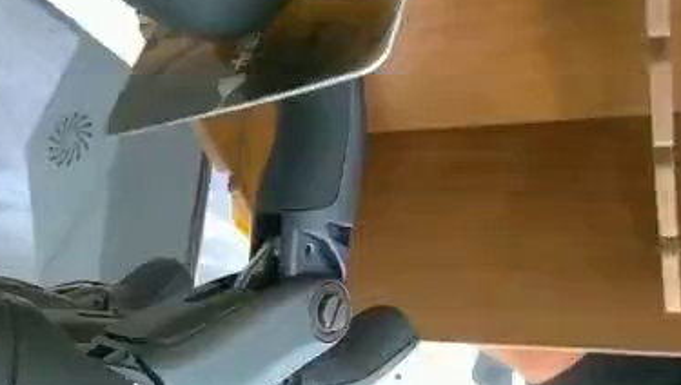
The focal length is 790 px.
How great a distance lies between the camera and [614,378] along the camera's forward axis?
2.568 feet

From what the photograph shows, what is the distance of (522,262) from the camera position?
23.9 centimetres

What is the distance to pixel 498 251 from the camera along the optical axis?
0.797ft

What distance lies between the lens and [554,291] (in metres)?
0.232

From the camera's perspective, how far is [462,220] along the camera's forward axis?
251mm

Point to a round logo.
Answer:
(68, 138)
